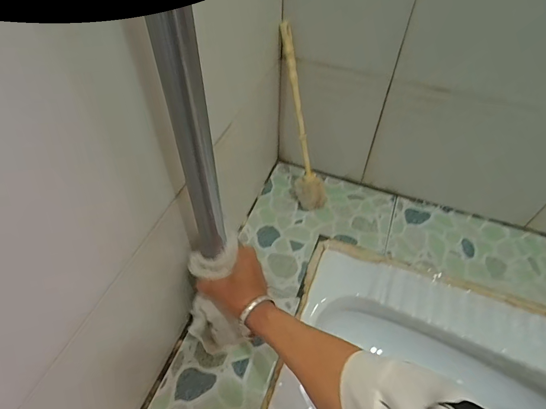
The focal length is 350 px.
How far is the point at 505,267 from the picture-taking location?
64.9 centimetres

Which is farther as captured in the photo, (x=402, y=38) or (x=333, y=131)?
(x=333, y=131)

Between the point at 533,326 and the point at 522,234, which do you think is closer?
the point at 533,326

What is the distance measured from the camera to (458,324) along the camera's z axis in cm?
58.6

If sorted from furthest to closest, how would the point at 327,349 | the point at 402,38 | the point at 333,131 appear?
1. the point at 333,131
2. the point at 402,38
3. the point at 327,349

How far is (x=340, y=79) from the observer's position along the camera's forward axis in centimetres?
65.3

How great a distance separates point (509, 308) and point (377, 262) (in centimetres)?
23.0

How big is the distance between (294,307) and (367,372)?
0.293 meters

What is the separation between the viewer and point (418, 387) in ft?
0.897

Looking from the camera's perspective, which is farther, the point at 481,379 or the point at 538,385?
the point at 481,379

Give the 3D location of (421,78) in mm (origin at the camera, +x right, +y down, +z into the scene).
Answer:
(235, -200, 547)

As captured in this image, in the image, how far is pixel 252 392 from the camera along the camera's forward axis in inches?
19.54

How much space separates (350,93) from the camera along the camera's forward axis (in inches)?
25.90

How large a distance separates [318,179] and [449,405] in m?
0.487

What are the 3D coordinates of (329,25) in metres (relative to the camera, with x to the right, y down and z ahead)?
(0.106, -0.338, 0.654)

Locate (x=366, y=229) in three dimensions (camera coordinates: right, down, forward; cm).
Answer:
(18.8, 5.0, 69.6)

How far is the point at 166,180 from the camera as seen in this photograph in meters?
0.373

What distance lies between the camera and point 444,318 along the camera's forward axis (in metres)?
0.592

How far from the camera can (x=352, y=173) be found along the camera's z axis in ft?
2.526

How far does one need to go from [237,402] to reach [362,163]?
509mm

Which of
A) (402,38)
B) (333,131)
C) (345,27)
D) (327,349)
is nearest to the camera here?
(327,349)

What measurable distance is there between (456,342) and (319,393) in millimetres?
376

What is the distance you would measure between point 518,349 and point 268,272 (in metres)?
0.428
